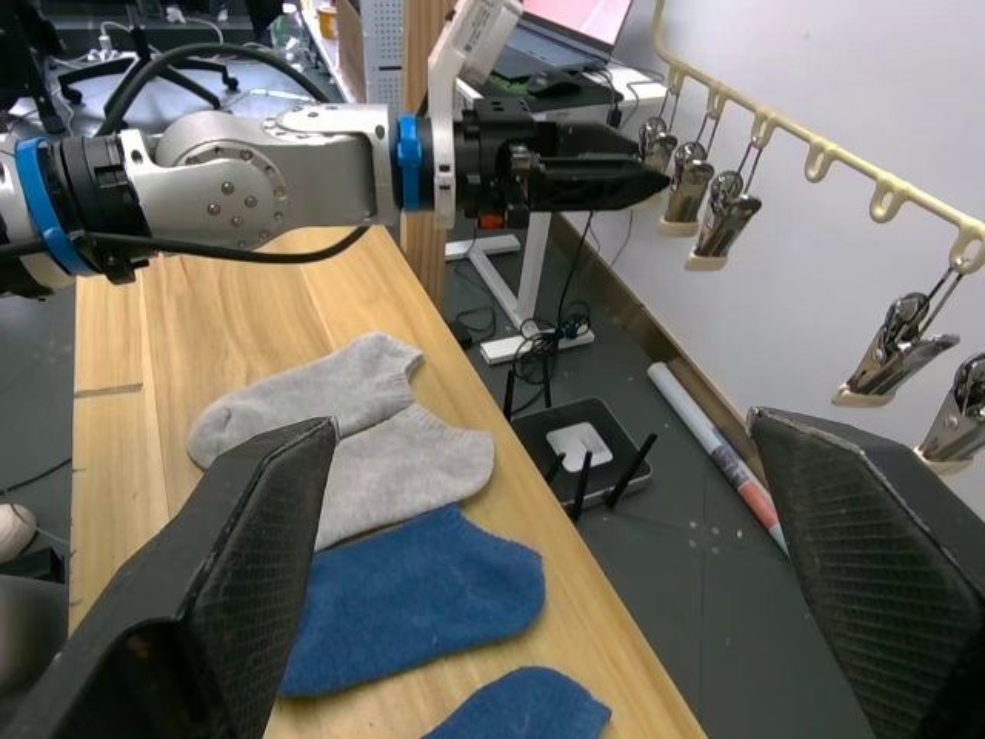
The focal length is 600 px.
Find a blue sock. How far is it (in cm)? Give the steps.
Pixel: (428, 588)
Opposite edges: (382, 533), (423, 663)
Apparent size = √((423 - 382)² + (663 - 533)²) = 136 px
Physical size ≈ 7.9 cm
Distance = focal length × physical size / apparent size = 600 × 7.9 / 136 = 34.9 cm
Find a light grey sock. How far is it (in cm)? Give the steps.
Pixel: (357, 385)
Opposite edges: (193, 457), (420, 357)
Apparent size = √((420 - 193)² + (457 - 357)²) = 248 px
Physical size ≈ 18.3 cm
Distance = focal length × physical size / apparent size = 600 × 18.3 / 248 = 44.3 cm
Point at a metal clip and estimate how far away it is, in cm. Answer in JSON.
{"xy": [901, 353], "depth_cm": 28.6}
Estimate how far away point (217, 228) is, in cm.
28.2
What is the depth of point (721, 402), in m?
1.322
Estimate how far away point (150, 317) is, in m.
0.522
